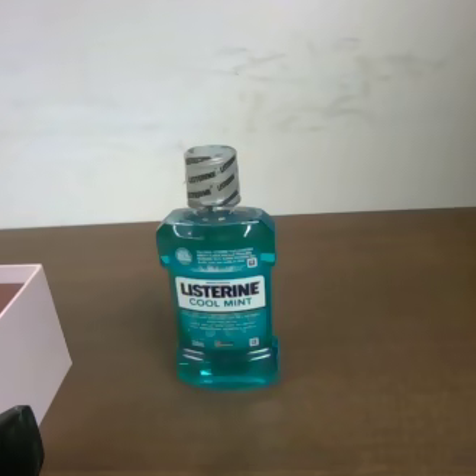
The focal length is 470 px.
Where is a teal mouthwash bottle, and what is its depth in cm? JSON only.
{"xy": [216, 236], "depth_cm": 29.8}
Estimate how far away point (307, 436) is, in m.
0.311
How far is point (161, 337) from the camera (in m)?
0.409
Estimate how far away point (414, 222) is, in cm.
60.7
